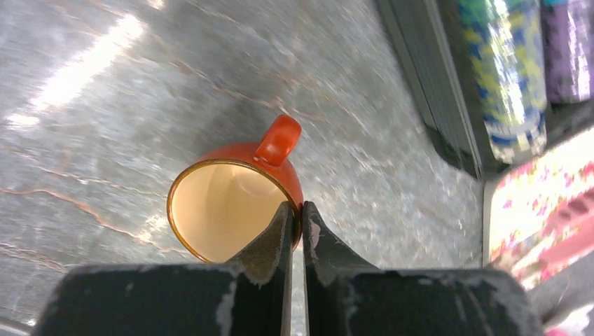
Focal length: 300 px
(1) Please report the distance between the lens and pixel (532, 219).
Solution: about 35.0 centimetres
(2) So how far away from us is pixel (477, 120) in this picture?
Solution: about 19.0 centimetres
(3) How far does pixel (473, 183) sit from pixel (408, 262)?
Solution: about 10.2 centimetres
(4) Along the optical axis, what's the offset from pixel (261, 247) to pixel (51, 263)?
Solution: about 9.6 centimetres
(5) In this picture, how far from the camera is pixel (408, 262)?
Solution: about 30.8 centimetres
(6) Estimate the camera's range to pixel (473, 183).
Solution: about 29.3 centimetres
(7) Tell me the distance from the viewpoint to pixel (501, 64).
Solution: about 16.1 centimetres
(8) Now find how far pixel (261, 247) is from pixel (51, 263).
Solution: about 17.5 centimetres
